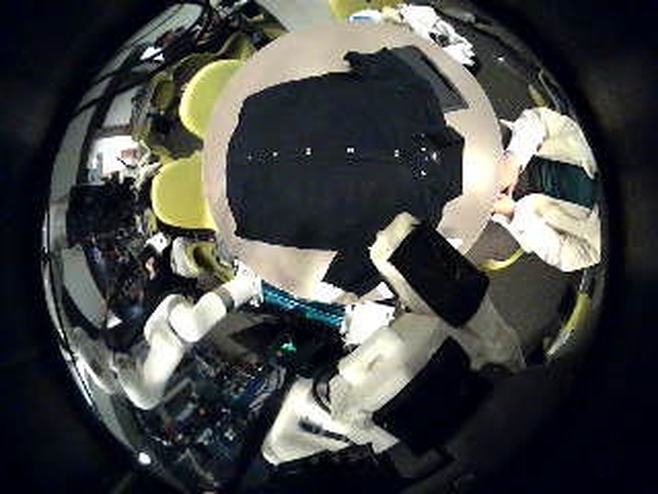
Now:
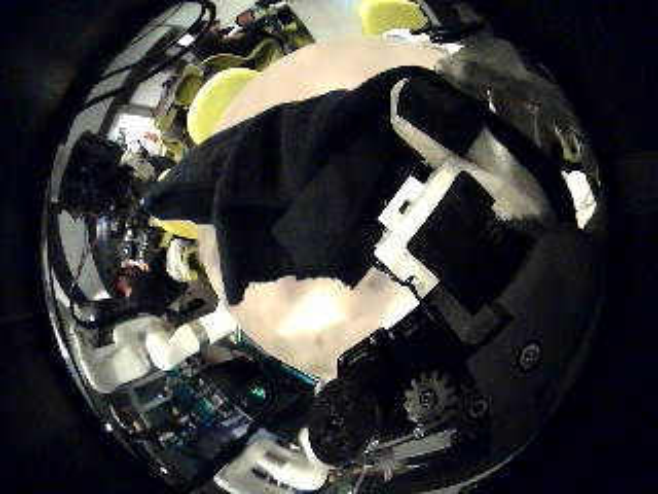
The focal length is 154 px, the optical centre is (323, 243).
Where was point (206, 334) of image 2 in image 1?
[231, 296]
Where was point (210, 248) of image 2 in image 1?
[225, 214]
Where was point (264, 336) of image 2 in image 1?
[288, 279]
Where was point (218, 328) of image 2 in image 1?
[241, 290]
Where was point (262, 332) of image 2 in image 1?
[286, 275]
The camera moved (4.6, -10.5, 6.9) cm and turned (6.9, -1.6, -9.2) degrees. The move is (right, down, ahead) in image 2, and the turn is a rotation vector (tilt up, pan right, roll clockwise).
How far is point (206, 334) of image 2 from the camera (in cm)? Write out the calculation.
Match in image 1: (231, 296)
Lens distortion: too large to triangulate
Depth ≈ 36.0 cm
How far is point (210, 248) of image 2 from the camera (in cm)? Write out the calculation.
Match in image 1: (225, 214)
Lens distortion: too large to triangulate
Depth ≈ 40.4 cm
